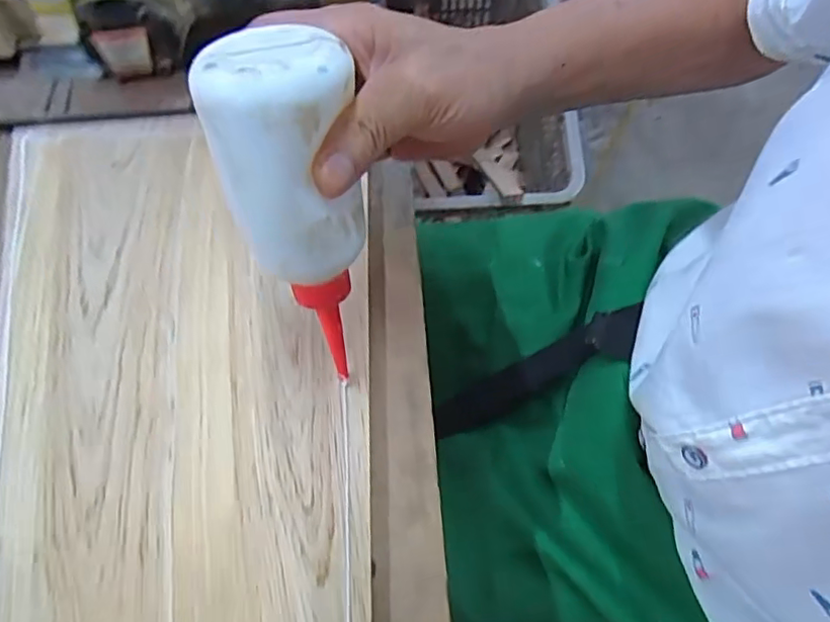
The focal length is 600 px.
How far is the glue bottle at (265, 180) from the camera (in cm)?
27.7
